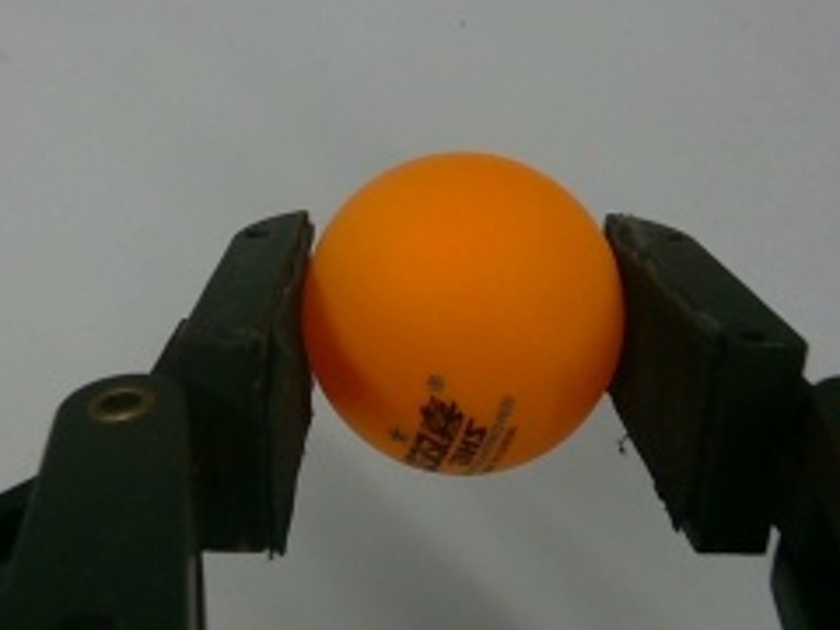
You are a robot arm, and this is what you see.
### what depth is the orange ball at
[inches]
2.9

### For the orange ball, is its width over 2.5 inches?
no

